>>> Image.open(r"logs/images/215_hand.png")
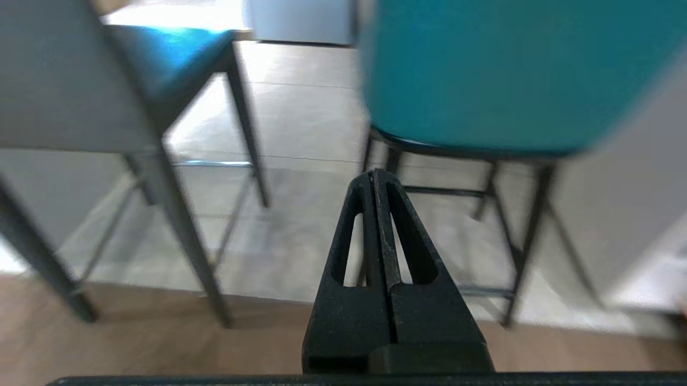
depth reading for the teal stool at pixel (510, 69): 38cm
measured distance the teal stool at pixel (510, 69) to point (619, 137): 58cm
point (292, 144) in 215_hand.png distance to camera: 136cm
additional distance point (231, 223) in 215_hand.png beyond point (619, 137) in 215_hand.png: 29cm
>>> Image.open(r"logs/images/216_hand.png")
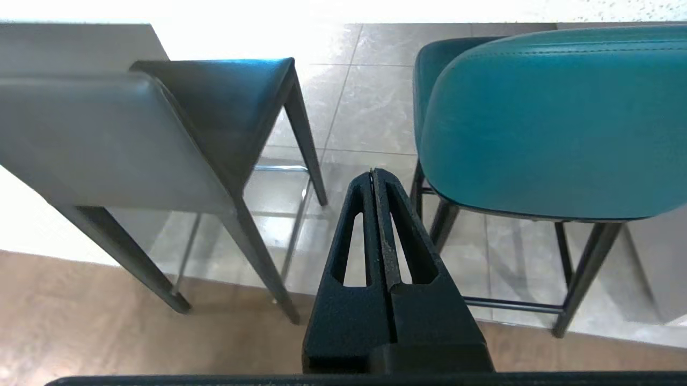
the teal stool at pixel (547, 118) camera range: 32cm
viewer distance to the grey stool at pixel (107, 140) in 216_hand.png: 44cm
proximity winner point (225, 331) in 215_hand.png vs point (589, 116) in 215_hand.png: point (589, 116) in 215_hand.png
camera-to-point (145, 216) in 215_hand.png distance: 108cm
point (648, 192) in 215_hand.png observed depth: 68cm
